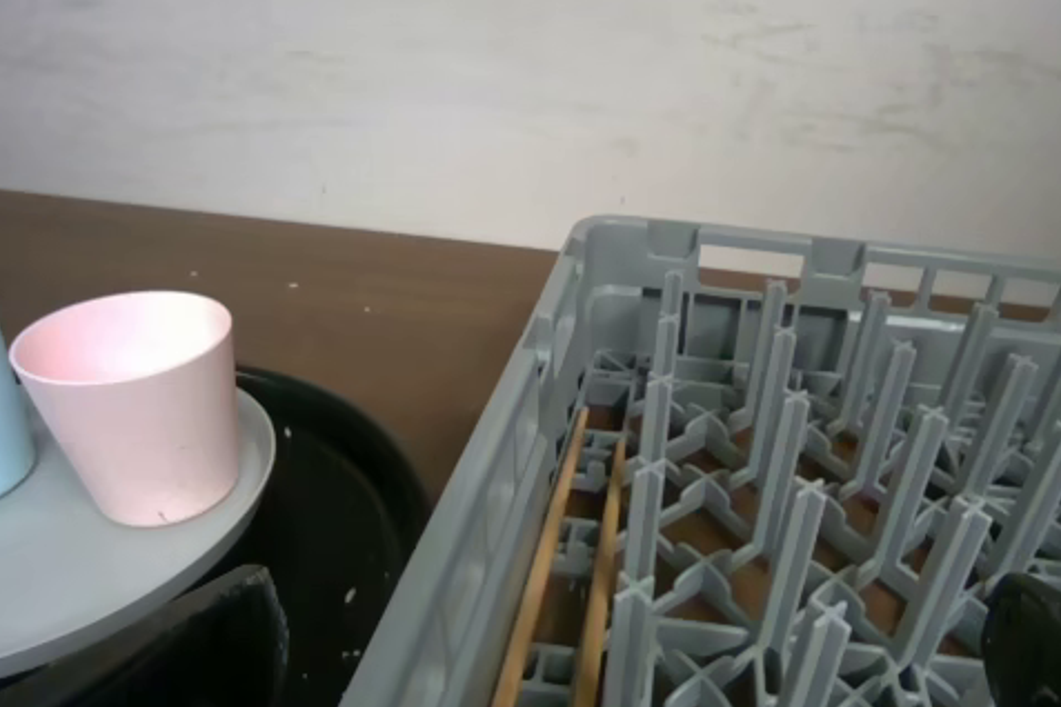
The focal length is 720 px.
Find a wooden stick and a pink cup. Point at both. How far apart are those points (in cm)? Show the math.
Wooden stick: pixel (508, 688), depth: about 24.6 cm
Pink cup: pixel (123, 359), depth: about 32.0 cm
Offset across the image: about 21.5 cm
Depth offset = 32.0 - 24.6 = 7.4 cm
Total distance = sqrt(offset across the image^2 + depth offset^2) = sqrt(21.5^2 + 7.4^2) = 22.7 cm
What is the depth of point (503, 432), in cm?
24.2
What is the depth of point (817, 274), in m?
0.42
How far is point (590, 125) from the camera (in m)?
0.58
